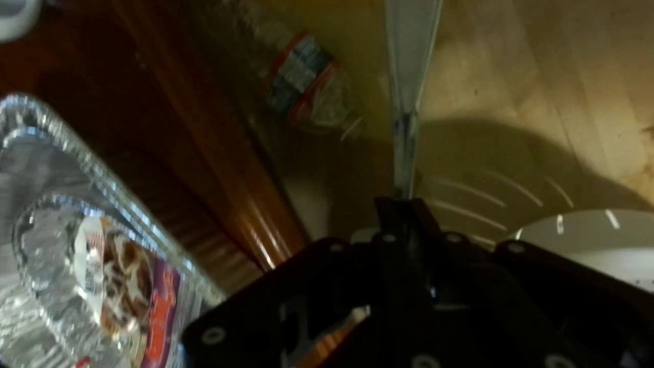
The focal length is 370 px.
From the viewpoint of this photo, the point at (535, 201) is 12.6 inches away.
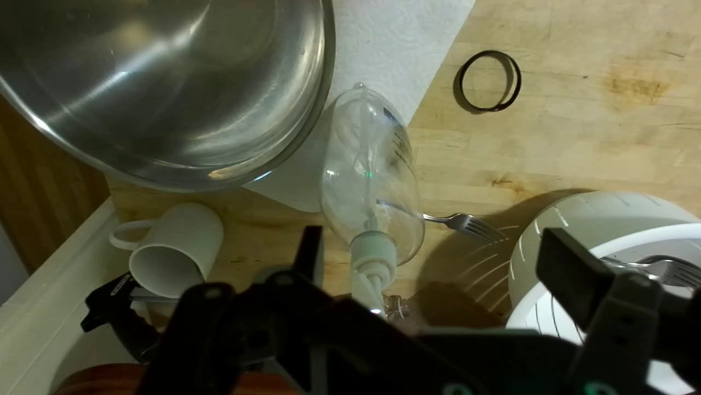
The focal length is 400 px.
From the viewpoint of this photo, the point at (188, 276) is 19.0 inches away.
